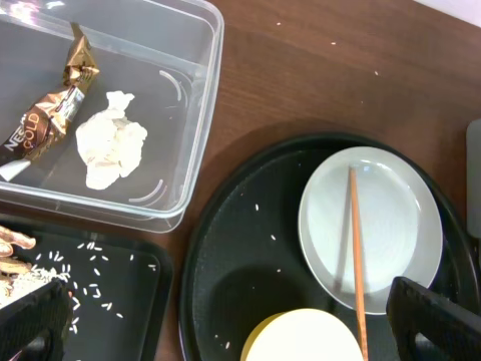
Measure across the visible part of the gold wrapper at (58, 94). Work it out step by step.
Actual size ≈ 14.0 cm
Edges: (5, 179), (89, 46)
Size in pixels = √((89 − 5)² + (179 − 46)²) = 157 px
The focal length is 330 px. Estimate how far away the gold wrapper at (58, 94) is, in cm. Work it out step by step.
Depth = focal length × actual size / size in pixels = 330 × 14.0 / 157 = 29.4 cm
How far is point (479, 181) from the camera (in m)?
0.430
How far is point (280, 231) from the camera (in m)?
0.359
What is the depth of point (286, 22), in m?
0.425
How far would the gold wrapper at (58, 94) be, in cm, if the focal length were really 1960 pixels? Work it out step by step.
Depth = focal length × actual size / size in pixels = 1960 × 14.0 / 157 = 174.8 cm
